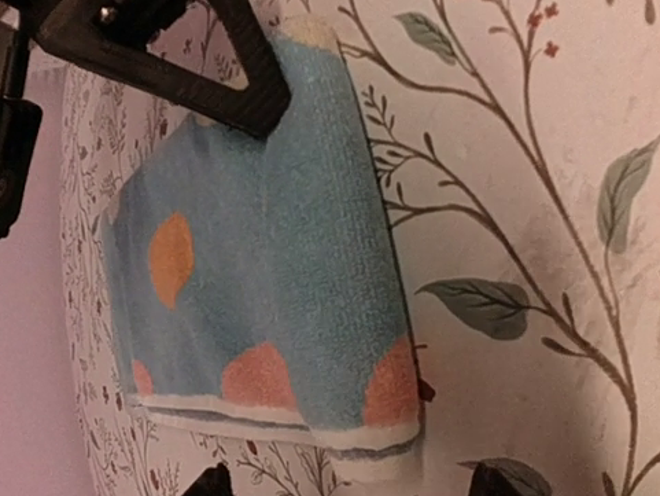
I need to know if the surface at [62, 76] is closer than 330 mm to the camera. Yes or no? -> no
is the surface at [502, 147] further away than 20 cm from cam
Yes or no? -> no
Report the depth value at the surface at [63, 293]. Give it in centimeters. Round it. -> 47
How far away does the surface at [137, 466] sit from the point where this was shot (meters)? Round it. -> 0.30
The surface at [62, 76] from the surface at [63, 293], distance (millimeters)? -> 307
